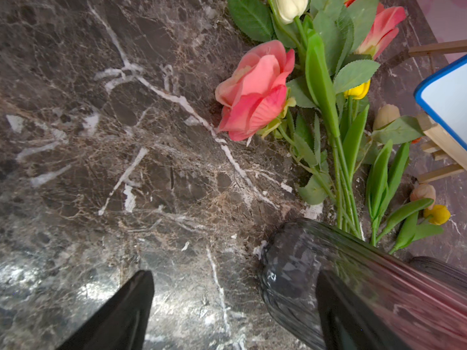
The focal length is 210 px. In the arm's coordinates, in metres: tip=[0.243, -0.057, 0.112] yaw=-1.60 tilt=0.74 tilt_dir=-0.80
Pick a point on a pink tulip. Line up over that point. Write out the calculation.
Pink tulip: at (250, 93)
Where the gripper would land: (171, 228)
Gap right in the picture ≈ 0.048 m
Gap up in the picture ≈ 0.101 m
Picture right, in the arm's axes = (cos(yaw), sin(yaw)) = (cos(-1.60), sin(-1.60)) = (-0.029, -1.000)
Picture up, in the arm's axes = (-sin(yaw), cos(yaw)) = (1.000, -0.029)
Move = gap right · picture right + gap up · picture up = 0.048 · (-0.029, -1.000) + 0.101 · (1.000, -0.029) = (0.100, -0.051) m
Goal = tip + move = (0.243, -0.057) + (0.100, -0.051) = (0.343, -0.108) m
Length of the move = √(0.100² + (-0.051)²) = 0.112 m
Lined up already (within 0.02 m)? 0.112 ≥ 0.02, so no
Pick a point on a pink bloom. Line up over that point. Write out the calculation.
Pink bloom: at (384, 30)
Where the gripper would land: (171, 228)
Gap right in the picture ≈ 0.232 m
Gap up in the picture ≈ 0.199 m
Picture right, in the arm's axes = (cos(yaw), sin(yaw)) = (cos(-1.60), sin(-1.60)) = (-0.029, -1.000)
Picture up, in the arm's axes = (-sin(yaw), cos(yaw)) = (1.000, -0.029)
Move = gap right · picture right + gap up · picture up = 0.232 · (-0.029, -1.000) + 0.199 · (1.000, -0.029) = (0.192, -0.238) m
Goal = tip + move = (0.243, -0.057) + (0.192, -0.238) = (0.435, -0.295) m
Length of the move = √(0.192² + (-0.238)²) = 0.306 m
Lined up already (within 0.02 m)? 0.306 ≥ 0.02, so no
